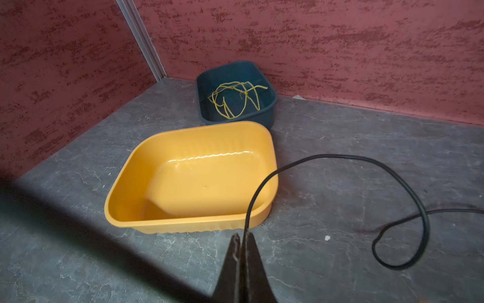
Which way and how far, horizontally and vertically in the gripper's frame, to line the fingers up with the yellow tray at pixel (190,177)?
Left by 8.8 cm / down by 10.5 cm

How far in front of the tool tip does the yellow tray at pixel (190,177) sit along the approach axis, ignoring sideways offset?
20.3 cm

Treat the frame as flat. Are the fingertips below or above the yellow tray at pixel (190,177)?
Below

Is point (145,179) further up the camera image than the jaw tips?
Yes

